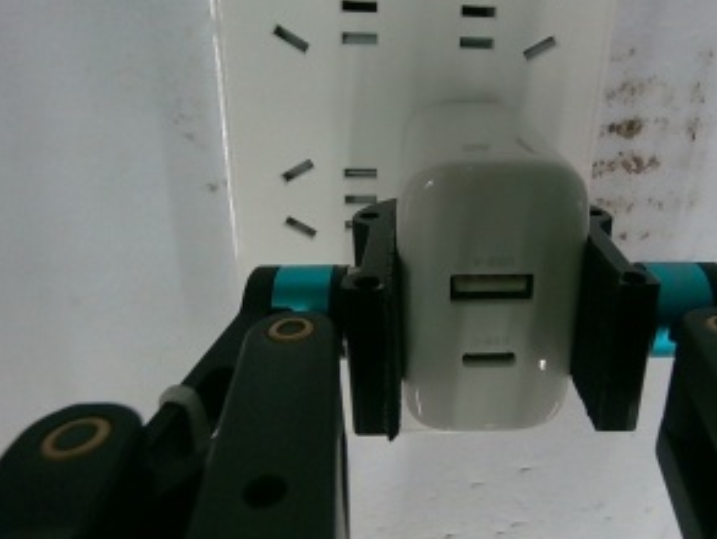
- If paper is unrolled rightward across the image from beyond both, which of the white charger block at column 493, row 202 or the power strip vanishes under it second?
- The white charger block.
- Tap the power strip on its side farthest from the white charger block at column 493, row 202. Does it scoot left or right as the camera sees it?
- Right.
